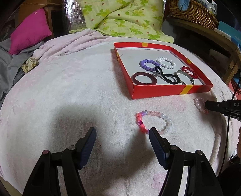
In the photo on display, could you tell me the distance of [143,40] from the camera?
51.3 centimetres

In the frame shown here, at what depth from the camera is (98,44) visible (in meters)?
0.450

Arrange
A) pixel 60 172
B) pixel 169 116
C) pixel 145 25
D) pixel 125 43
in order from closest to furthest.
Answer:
pixel 60 172 < pixel 169 116 < pixel 125 43 < pixel 145 25

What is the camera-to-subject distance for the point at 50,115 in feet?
0.486

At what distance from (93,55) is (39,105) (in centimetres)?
24.1

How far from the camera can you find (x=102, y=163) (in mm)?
104

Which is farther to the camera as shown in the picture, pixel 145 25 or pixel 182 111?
pixel 145 25

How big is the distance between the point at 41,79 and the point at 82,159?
1.008 feet

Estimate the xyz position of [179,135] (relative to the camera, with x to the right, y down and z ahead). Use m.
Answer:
(0.098, 0.060, 0.127)

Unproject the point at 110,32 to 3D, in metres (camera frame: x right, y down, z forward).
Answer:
(-0.078, -0.481, 0.578)

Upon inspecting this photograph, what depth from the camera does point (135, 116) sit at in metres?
0.153

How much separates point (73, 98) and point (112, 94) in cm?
7.9

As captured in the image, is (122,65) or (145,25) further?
(145,25)

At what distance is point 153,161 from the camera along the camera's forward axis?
0.105 meters

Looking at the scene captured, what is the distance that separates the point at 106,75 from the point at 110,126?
13.5cm

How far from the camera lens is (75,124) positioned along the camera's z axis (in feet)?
0.457

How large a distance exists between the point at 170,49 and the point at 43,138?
0.532 meters

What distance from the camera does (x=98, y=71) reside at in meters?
0.243

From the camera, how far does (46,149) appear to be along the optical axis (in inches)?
4.17

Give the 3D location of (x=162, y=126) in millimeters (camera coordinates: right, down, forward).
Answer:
(68, 45, 138)

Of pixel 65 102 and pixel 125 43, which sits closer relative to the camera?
pixel 65 102

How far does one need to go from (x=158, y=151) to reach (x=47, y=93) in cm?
25.5

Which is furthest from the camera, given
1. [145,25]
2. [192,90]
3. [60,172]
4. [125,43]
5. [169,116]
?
[145,25]
